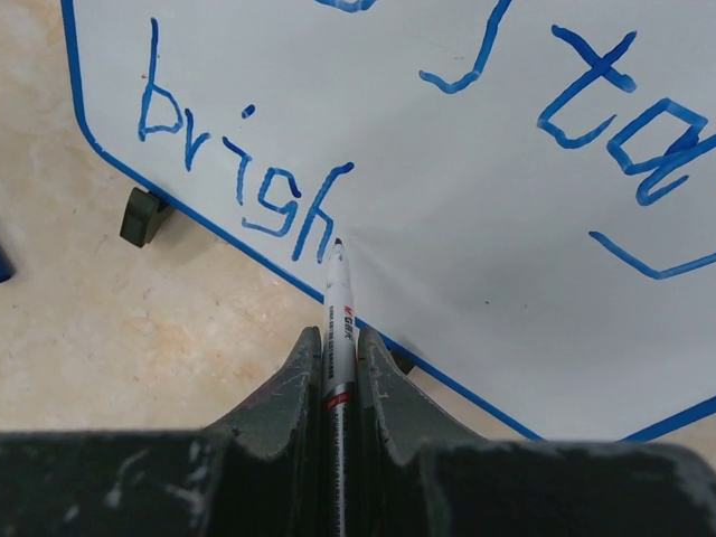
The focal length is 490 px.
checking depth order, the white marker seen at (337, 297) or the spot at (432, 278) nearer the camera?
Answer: Between the white marker seen at (337, 297) and the spot at (432, 278), the one that comes first in depth is the white marker seen at (337, 297).
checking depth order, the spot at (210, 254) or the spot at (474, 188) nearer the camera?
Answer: Between the spot at (210, 254) and the spot at (474, 188), the one that comes first in depth is the spot at (474, 188).
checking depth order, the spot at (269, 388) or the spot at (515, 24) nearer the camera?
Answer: Between the spot at (269, 388) and the spot at (515, 24), the one that comes first in depth is the spot at (269, 388).
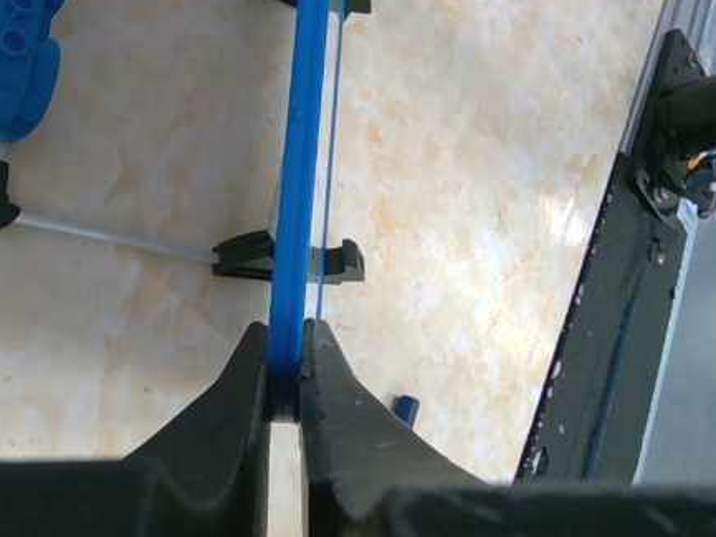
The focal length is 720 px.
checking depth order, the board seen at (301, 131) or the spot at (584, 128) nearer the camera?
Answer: Between the board seen at (301, 131) and the spot at (584, 128), the one that comes first in depth is the board seen at (301, 131).
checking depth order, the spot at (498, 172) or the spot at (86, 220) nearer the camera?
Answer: Between the spot at (498, 172) and the spot at (86, 220), the one that comes first in depth is the spot at (86, 220).
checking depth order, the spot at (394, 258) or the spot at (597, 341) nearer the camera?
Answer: Between the spot at (394, 258) and the spot at (597, 341), the one that comes first in depth is the spot at (394, 258).
